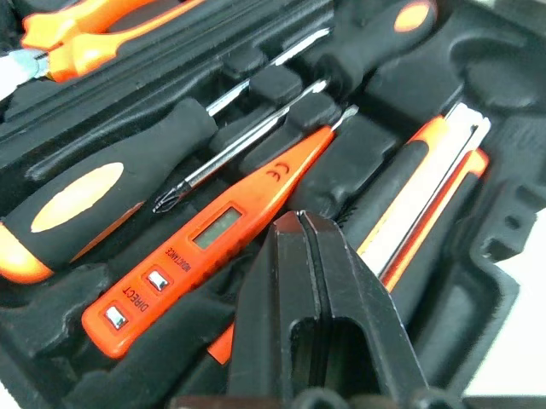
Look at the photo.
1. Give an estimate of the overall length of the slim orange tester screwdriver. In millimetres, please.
103 mm
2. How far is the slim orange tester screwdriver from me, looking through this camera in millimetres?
100 mm
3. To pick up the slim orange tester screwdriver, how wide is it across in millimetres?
17 mm
